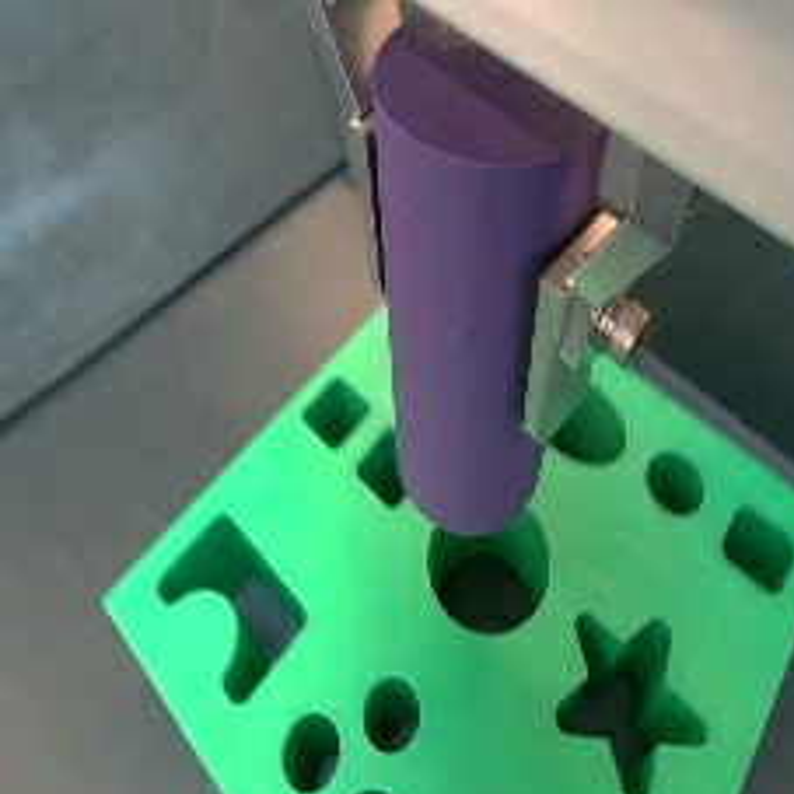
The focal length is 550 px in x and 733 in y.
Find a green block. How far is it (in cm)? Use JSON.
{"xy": [645, 613], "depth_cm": 22.3}
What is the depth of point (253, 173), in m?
0.414
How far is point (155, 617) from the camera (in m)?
0.227
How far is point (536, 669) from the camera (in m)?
0.214
